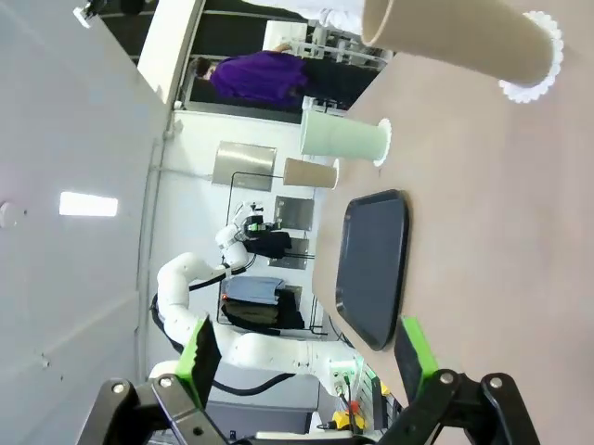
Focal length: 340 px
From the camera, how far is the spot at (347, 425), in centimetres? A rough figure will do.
87cm
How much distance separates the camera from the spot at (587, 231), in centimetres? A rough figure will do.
18cm
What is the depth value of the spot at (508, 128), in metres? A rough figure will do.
0.27m
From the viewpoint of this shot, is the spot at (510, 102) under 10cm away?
no
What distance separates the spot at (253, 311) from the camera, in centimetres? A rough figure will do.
414cm
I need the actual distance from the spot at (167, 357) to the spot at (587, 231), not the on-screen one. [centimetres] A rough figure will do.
500cm
